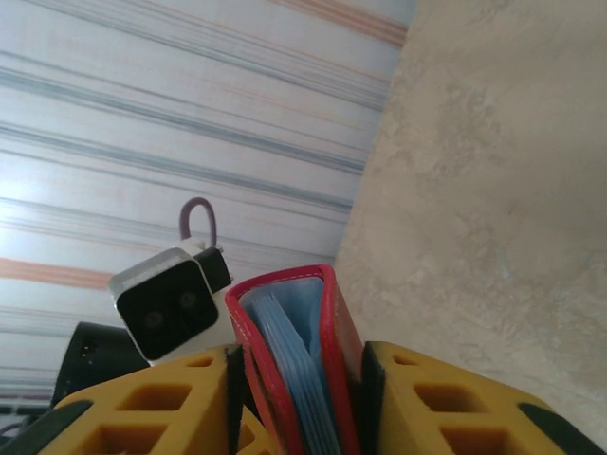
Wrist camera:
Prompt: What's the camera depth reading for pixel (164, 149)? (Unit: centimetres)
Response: 59.4 centimetres

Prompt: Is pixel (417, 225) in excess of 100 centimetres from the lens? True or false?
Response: False

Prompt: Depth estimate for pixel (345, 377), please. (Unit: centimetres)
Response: 8.7 centimetres

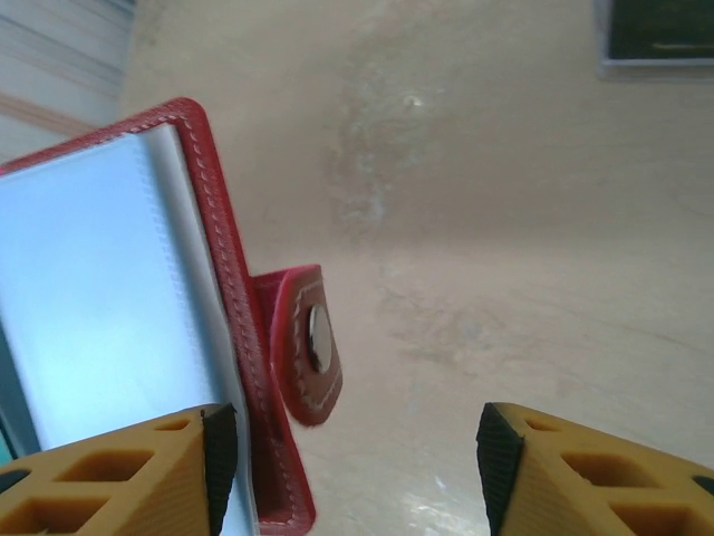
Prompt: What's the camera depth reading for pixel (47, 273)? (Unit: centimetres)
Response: 10.3 centimetres

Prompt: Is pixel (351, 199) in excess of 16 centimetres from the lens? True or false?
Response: True

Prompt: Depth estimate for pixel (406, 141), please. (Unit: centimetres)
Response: 30.1 centimetres

